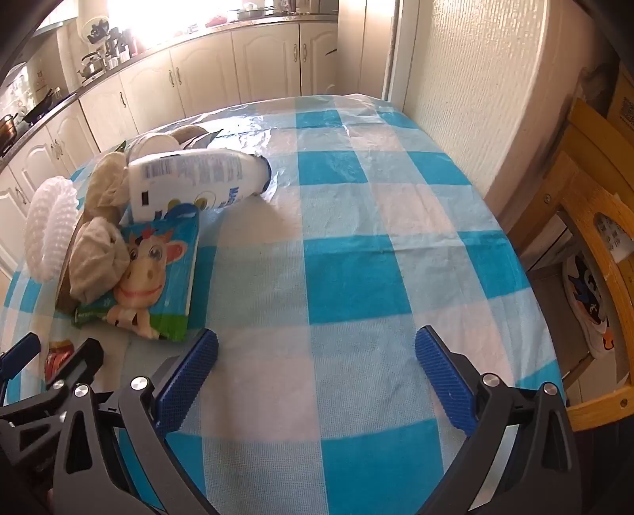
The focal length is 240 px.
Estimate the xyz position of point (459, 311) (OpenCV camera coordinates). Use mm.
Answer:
(82, 28, 124)

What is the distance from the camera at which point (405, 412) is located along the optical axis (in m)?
0.097

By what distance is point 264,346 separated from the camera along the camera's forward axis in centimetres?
11.7

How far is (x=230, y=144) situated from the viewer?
0.758 feet

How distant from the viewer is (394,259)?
0.144 metres

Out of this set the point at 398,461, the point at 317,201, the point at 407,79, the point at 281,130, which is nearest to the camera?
the point at 398,461

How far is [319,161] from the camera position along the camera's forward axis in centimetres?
20.2

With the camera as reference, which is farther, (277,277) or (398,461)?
(277,277)

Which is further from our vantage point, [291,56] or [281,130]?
[291,56]

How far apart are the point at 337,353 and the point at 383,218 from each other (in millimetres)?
96

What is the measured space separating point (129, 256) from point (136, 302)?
0.031 metres

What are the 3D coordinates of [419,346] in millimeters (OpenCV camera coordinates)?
(50, 42, 110)

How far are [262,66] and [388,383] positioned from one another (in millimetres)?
1685

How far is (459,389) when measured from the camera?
0.229ft

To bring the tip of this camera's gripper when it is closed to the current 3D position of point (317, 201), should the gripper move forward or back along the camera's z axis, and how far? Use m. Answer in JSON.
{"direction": "forward", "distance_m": 0.043}

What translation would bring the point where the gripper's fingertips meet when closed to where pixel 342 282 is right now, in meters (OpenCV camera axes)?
(0.012, -0.025, 0.007)

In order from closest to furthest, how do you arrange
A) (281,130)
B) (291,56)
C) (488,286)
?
(488,286)
(281,130)
(291,56)

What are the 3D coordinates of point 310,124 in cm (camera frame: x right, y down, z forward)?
(-1.1, -15.9, 24.7)

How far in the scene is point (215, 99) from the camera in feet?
4.057

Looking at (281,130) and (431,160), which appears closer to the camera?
(431,160)

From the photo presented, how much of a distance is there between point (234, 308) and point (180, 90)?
1.728 m

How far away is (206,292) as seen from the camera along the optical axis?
13.5 centimetres

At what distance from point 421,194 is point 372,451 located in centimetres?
17.8

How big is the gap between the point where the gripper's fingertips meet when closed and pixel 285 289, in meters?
0.030

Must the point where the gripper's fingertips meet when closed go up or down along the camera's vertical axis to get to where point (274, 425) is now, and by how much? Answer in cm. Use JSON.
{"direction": "down", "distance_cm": 4.0}

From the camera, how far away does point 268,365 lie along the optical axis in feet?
0.368

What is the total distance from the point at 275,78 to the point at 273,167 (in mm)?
1518
